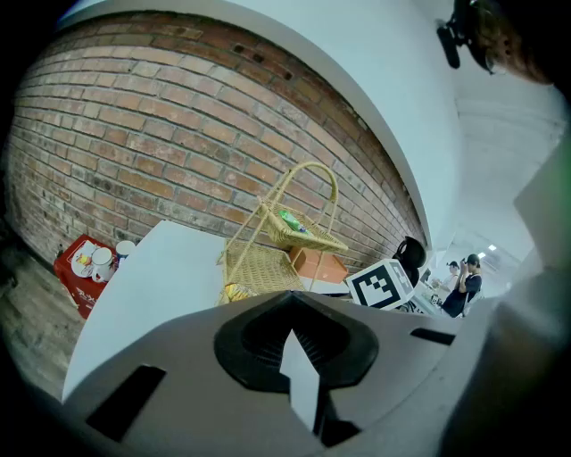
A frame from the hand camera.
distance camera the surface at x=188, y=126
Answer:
roughly 11.6 inches
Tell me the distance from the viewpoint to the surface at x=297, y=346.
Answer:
roughly 9.2 inches
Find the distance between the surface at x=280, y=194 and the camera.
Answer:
roughly 9.1 inches
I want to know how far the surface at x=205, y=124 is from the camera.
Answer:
roughly 12.3 inches
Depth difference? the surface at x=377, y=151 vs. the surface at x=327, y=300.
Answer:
roughly 18.8 inches
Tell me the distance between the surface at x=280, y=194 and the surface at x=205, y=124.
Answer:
roughly 13.9 inches
